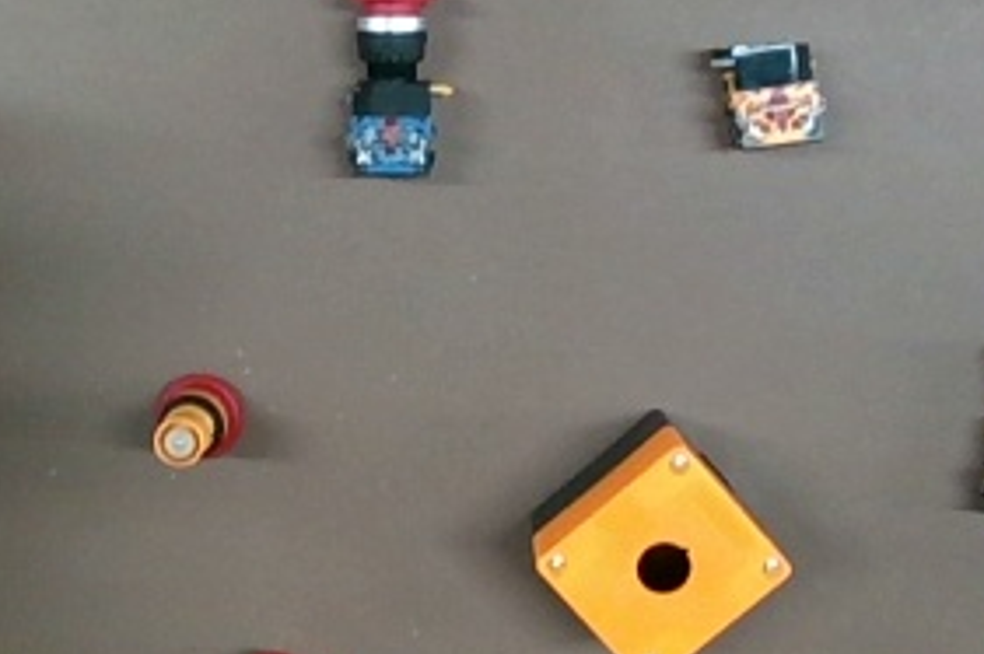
Prompt: The orange box near (x=649, y=543) — how wide is it in reality?
Response: Approx. 7.8 centimetres

